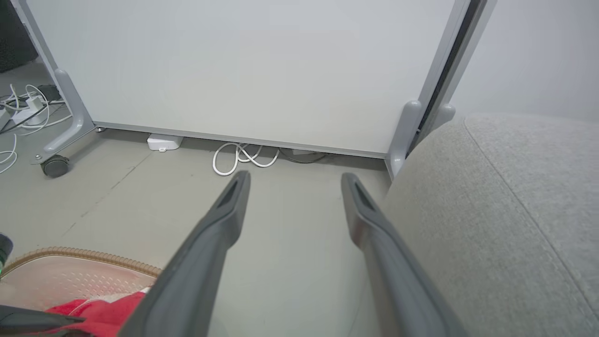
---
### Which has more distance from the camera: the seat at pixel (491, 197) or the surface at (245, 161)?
My answer is the surface at (245, 161).

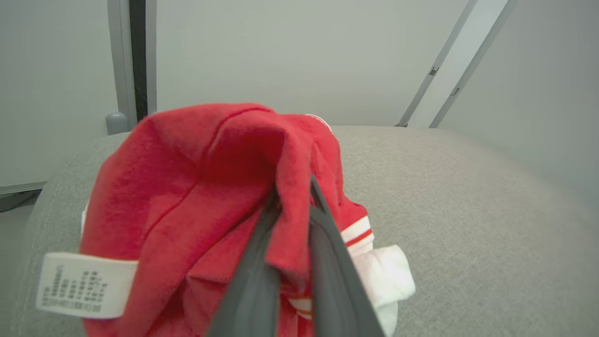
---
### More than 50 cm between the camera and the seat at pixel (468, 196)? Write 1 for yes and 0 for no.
0

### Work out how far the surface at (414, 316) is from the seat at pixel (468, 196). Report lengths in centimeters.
About 21.8 cm apart.

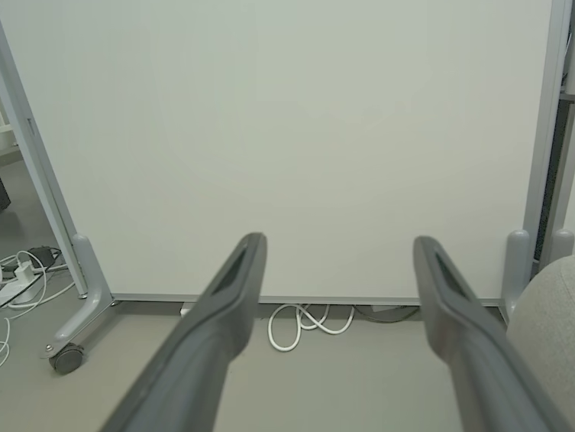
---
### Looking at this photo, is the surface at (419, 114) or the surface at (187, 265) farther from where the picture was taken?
The surface at (187, 265) lies farther out.

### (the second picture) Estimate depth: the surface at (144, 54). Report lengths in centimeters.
That's 43.7 cm.

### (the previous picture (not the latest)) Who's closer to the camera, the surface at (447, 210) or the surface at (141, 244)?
The surface at (141, 244) is closer.

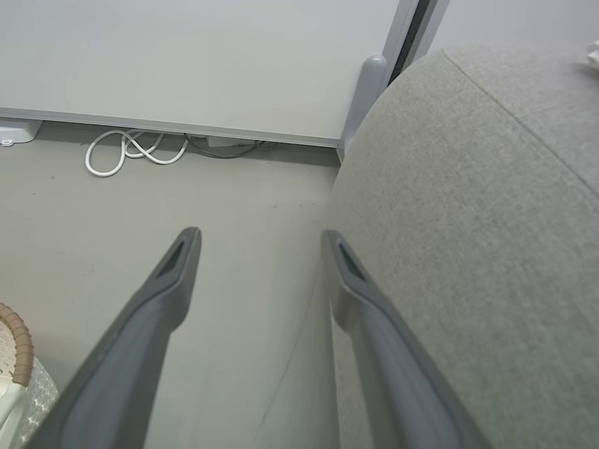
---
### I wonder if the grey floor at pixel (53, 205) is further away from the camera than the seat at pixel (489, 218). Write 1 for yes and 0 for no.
1

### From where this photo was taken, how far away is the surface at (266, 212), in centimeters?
I'd estimate 55.9 cm.

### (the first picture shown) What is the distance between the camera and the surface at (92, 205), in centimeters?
55.4 cm or so.

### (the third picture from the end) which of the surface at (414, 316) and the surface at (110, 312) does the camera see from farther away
The surface at (414, 316) is the more distant one.

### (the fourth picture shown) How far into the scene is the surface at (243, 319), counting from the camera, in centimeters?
Roughly 40.9 cm.

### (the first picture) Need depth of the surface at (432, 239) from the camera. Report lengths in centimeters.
The camera is 23.0 cm from the surface at (432, 239).

